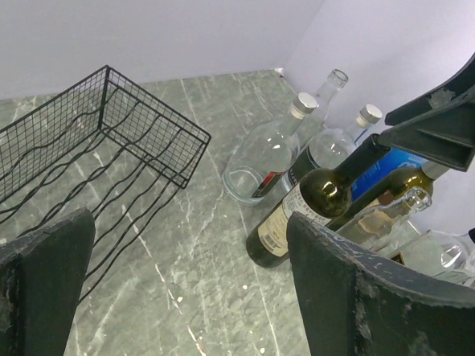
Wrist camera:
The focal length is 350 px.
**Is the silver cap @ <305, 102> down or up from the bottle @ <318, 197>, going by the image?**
up

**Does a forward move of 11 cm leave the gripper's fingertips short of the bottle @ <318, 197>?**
yes

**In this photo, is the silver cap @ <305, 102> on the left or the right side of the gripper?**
right

